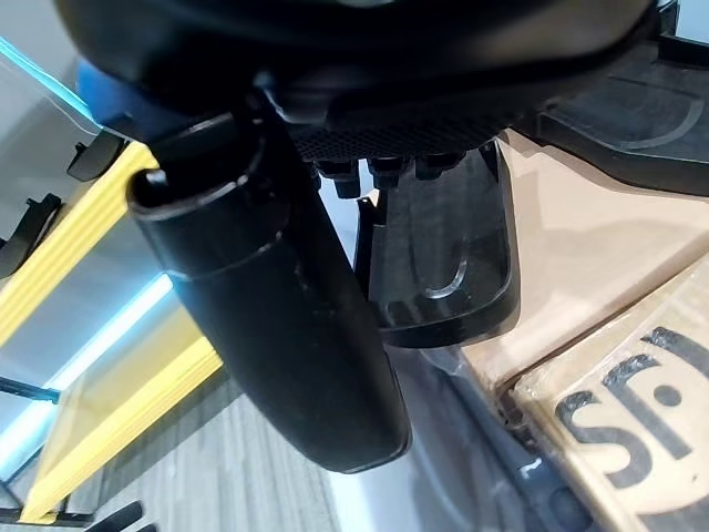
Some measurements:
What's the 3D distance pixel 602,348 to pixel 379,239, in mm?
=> 201 mm
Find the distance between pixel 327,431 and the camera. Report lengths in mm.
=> 71 mm
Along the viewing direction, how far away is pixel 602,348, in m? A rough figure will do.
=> 0.18 m
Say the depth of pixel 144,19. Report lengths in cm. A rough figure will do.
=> 4 cm
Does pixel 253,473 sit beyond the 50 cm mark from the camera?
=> Yep
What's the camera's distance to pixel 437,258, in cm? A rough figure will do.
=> 27 cm
